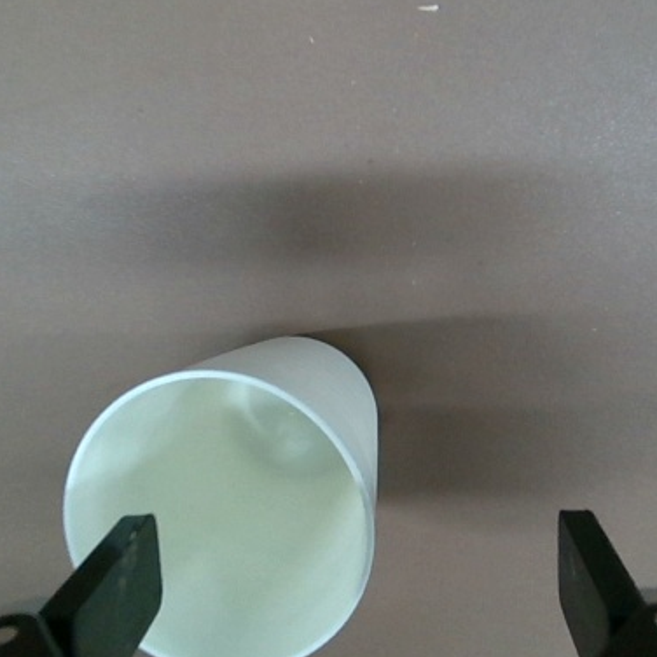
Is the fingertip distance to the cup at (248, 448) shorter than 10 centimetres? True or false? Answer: true
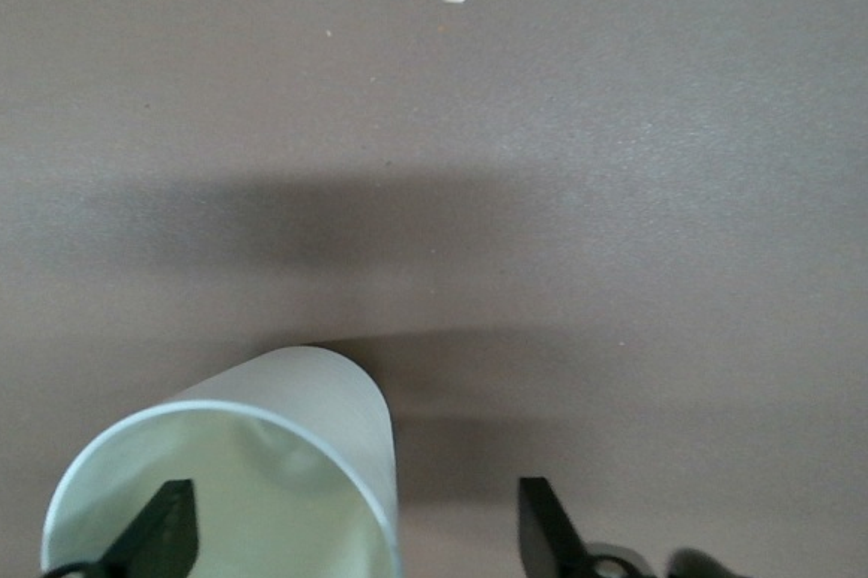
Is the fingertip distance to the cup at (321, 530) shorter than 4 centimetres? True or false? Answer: true
